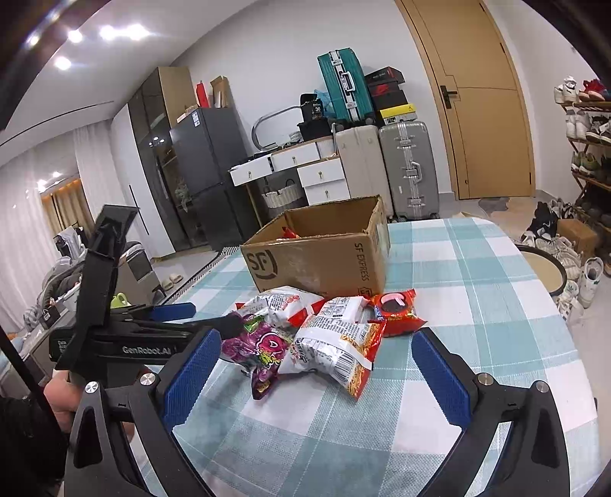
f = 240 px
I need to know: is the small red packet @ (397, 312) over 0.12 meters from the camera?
yep

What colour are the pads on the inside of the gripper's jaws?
Blue

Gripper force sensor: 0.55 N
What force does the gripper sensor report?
0.55 N

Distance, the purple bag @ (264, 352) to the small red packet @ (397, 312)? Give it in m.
0.163

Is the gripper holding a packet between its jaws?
No

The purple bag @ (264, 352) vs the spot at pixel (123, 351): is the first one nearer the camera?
nope

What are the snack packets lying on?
A table with a checked cloth

